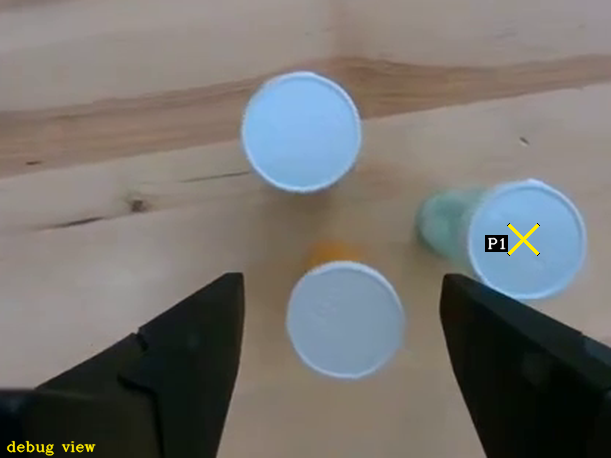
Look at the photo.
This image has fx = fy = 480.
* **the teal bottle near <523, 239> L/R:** right
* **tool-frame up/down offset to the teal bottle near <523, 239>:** up: 0.016m
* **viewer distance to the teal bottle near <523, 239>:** 0.100m
